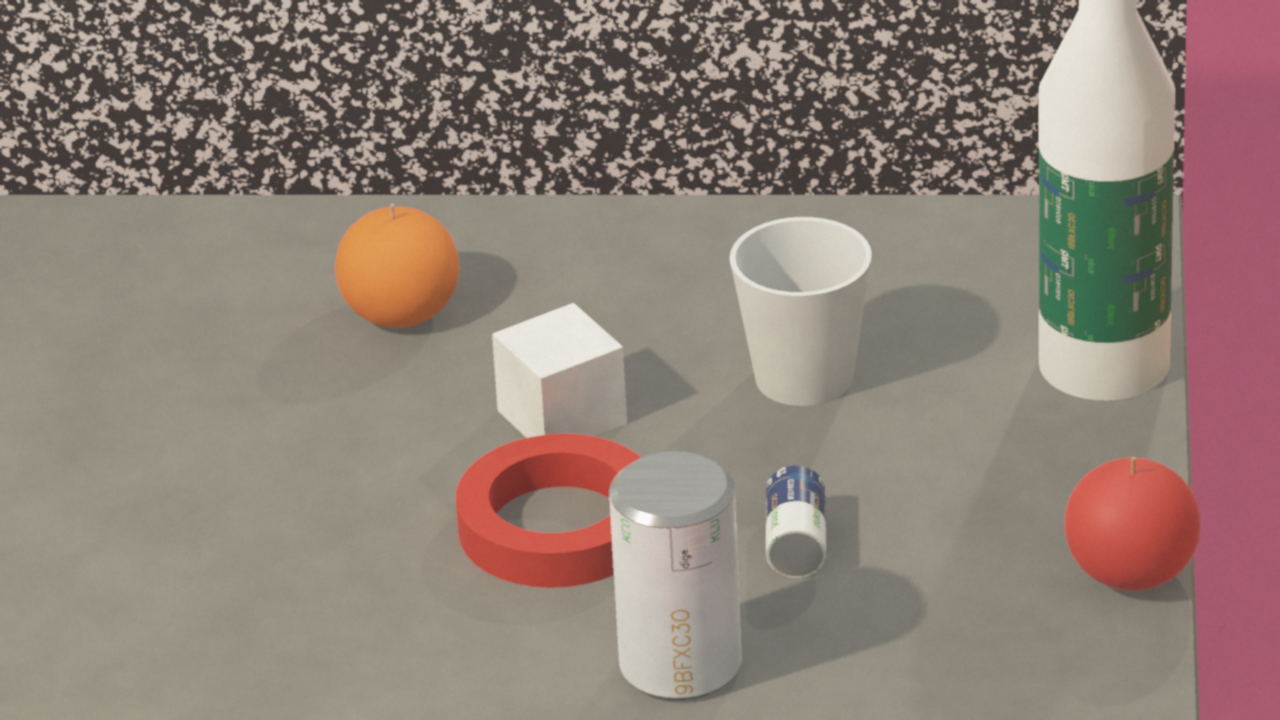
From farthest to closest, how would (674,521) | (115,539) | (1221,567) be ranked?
(1221,567), (115,539), (674,521)

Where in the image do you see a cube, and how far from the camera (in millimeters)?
(560, 375), 2874 millimeters

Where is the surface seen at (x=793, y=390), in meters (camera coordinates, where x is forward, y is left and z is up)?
(2.920, -0.088, -0.018)

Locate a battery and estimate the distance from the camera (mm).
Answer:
(795, 522), 2779 mm

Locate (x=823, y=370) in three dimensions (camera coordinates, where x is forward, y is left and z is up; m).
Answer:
(2.911, -0.105, -0.006)

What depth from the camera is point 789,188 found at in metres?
3.483

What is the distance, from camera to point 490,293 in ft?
9.966

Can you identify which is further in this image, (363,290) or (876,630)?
(363,290)

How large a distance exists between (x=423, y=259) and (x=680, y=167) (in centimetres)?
53.6

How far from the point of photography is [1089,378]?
9.553 feet

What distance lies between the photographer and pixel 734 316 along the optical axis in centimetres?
300.6

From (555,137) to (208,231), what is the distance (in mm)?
426

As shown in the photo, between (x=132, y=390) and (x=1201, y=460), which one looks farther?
(x=1201, y=460)

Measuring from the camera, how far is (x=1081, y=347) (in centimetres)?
290.2

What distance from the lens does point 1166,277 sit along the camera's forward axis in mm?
2894

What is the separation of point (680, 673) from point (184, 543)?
1.056 feet

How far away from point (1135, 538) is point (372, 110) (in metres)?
0.909

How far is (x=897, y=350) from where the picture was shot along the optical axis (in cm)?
296.9

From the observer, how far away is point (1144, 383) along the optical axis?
114.92 inches
